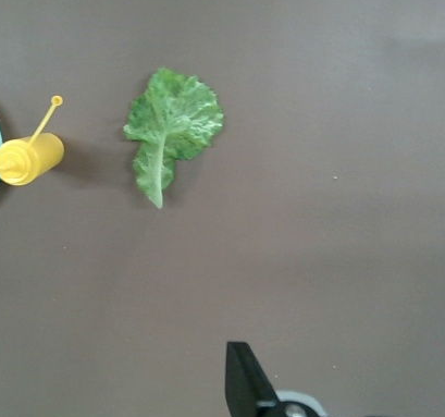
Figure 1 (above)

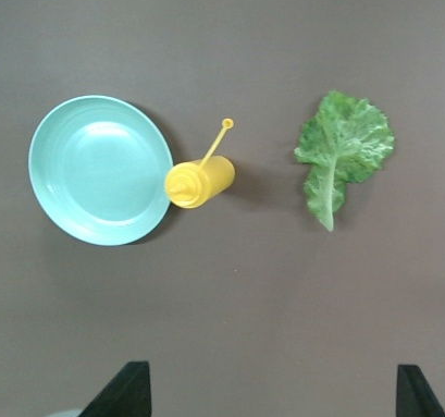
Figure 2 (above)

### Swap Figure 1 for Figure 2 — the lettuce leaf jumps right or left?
right

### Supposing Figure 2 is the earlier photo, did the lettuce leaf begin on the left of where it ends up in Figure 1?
no

